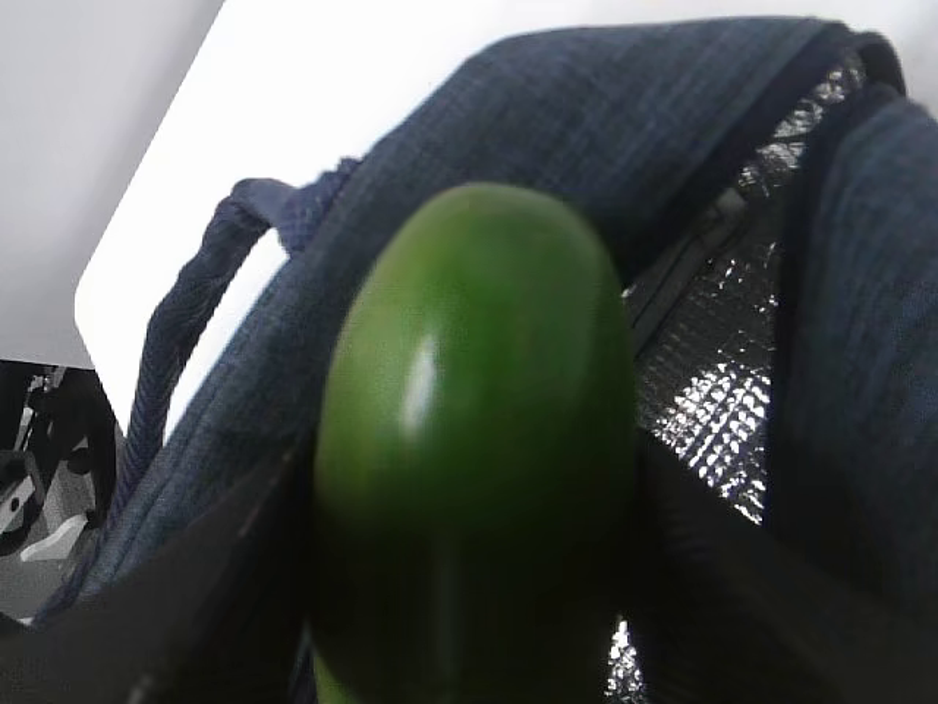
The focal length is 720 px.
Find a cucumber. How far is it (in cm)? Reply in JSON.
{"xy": [474, 468], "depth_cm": 8.5}
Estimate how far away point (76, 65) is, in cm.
53.0
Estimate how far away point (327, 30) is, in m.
0.466
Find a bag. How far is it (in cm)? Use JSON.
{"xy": [647, 125], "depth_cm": 10.4}
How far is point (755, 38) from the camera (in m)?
0.100
